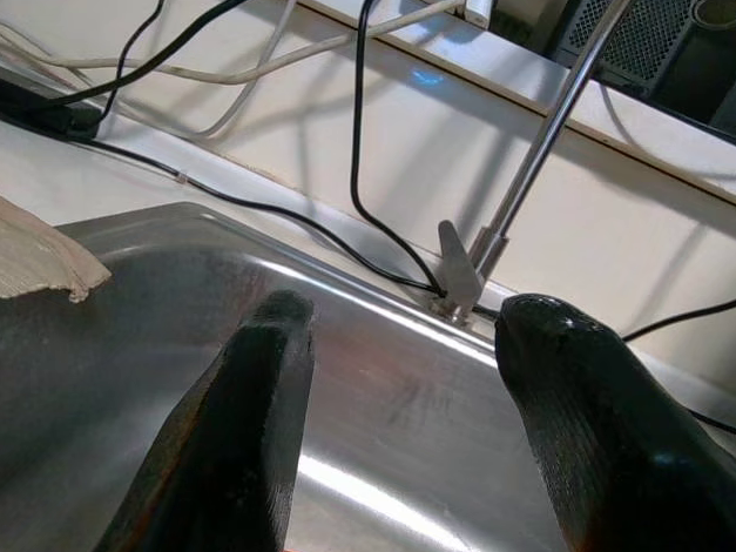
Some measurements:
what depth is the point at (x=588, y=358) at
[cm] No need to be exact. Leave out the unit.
7

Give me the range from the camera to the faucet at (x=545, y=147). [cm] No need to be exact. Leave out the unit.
40

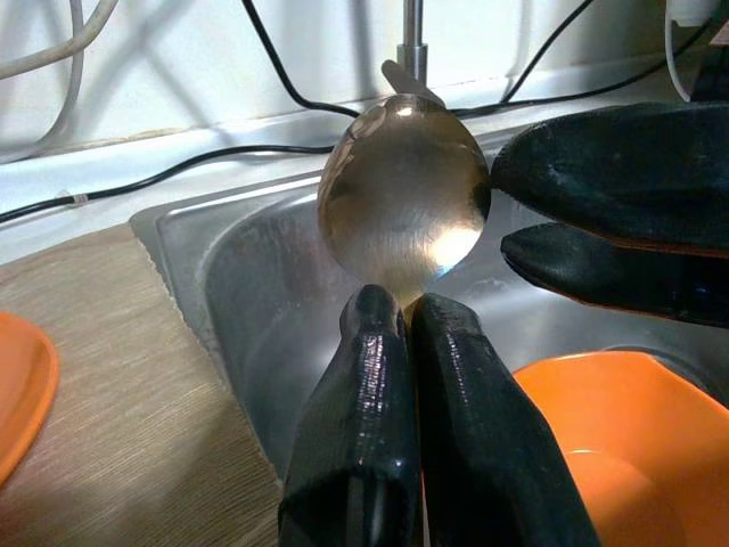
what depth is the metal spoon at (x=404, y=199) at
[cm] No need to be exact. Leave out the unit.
11

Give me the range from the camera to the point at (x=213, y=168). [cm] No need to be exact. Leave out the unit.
42

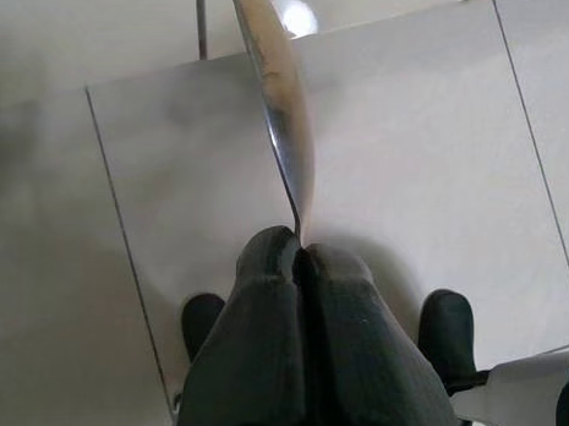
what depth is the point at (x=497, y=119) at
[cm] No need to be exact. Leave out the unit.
72

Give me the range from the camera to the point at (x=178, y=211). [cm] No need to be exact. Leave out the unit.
65

